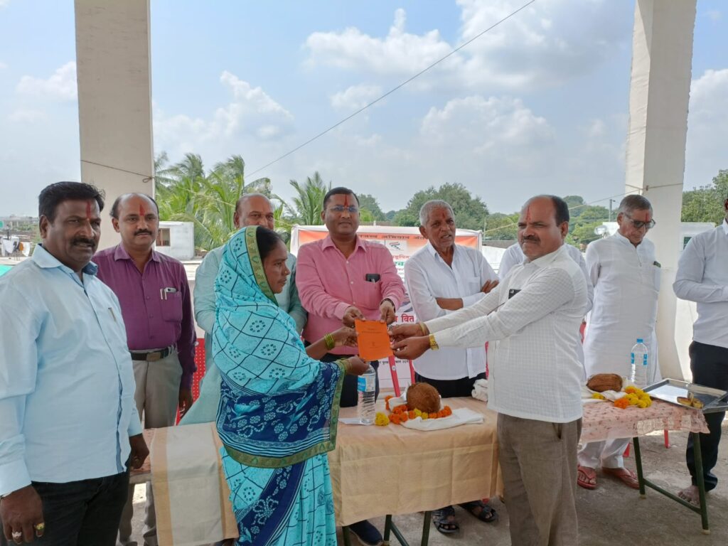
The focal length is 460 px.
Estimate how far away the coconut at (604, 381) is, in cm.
338.3
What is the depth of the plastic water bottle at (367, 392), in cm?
277.0
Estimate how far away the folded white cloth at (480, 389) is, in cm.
321.8
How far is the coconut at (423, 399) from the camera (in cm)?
281.4
